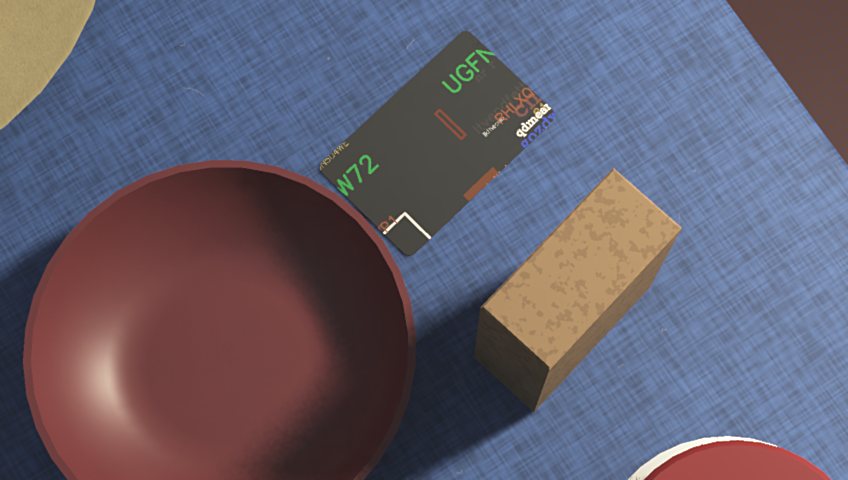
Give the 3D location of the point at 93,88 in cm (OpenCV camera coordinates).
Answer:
(-13.6, -6.3, 72.2)

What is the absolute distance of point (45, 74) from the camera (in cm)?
70.2

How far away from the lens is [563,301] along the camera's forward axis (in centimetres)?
60.2

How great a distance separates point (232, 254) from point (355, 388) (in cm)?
7.4

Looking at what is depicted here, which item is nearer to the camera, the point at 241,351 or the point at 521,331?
the point at 521,331

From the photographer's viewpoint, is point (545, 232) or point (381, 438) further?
point (545, 232)

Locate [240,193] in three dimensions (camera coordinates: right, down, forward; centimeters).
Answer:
(-7.2, -1.8, 68.7)

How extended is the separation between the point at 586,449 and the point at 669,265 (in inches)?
3.22

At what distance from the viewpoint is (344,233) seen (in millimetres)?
681

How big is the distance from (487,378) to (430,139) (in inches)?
3.99

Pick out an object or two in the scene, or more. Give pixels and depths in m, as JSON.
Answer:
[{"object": "bowl", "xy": [220, 333], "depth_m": 0.692}, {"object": "box", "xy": [573, 289], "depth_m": 0.603}]

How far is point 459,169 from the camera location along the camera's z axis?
711 mm

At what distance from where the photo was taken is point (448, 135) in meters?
0.715

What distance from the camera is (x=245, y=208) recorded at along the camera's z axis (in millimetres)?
691

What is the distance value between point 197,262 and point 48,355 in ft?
0.230

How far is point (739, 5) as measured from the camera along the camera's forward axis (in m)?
1.728

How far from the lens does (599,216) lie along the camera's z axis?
0.609 metres

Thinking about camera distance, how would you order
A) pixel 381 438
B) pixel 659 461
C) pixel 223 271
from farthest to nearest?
pixel 223 271, pixel 381 438, pixel 659 461
